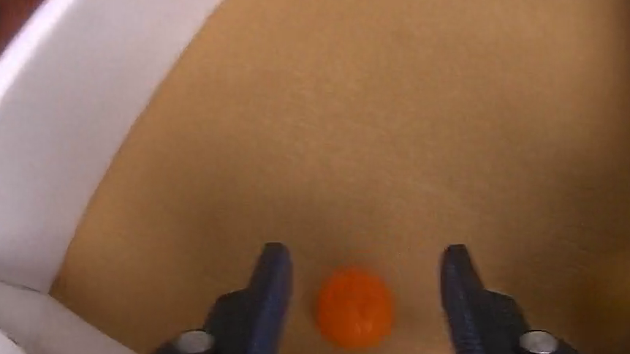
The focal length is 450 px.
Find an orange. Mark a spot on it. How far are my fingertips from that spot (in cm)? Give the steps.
Where the fingertips would meet: pixel (360, 258), depth: about 13.1 cm
Orange: pixel (354, 306), depth: about 17.3 cm
Forward = object depth - fingertip depth = 17.3 - 13.1 = 4.2 cm
Right of the fingertips: about -0.3 cm
Down from the fingertips: about 3.2 cm
Straight-line distance = sqrt(forward^2 + right^2 + down^2) = sqrt(4.2^2 + (-0.3)^2 + 3.2^2) = 5.3 cm
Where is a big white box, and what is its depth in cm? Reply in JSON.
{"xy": [90, 37], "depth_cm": 16.6}
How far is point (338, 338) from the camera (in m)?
0.174
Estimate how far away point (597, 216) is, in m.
0.217
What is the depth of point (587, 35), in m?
0.283
